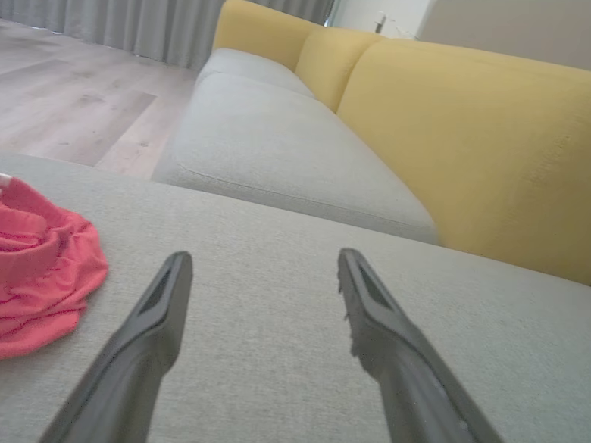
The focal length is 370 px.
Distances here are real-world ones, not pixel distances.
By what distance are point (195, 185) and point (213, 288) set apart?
351 millimetres

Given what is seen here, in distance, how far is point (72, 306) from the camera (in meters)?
0.221

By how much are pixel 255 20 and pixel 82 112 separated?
153.1 centimetres

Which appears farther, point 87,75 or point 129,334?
point 87,75

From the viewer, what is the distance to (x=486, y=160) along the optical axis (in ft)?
2.463

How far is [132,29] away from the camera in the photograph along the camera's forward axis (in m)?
3.236

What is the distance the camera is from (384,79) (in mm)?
1276

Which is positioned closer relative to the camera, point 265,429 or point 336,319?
point 265,429

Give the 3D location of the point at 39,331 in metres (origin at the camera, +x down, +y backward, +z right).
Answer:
(0.063, -0.195, -0.145)

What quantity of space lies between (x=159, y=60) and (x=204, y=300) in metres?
3.648

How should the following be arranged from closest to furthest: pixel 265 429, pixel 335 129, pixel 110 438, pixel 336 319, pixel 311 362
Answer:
pixel 110 438, pixel 265 429, pixel 311 362, pixel 336 319, pixel 335 129

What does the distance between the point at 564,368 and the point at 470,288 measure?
115 millimetres

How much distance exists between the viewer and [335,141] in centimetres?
93.1

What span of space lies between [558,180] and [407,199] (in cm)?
25.3

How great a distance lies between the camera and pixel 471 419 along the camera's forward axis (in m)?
0.060

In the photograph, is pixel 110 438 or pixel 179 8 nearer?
pixel 110 438

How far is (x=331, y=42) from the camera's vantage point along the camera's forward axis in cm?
199.1

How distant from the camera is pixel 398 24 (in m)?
2.007

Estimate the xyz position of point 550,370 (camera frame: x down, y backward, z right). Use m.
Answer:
(0.135, -0.343, 0.229)

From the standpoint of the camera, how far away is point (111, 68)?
2559 millimetres

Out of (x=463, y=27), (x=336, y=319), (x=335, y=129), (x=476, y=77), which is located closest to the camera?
(x=336, y=319)

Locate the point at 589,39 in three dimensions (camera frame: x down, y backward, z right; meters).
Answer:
(-0.455, -0.967, 0.735)

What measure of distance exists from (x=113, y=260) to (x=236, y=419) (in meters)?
0.160
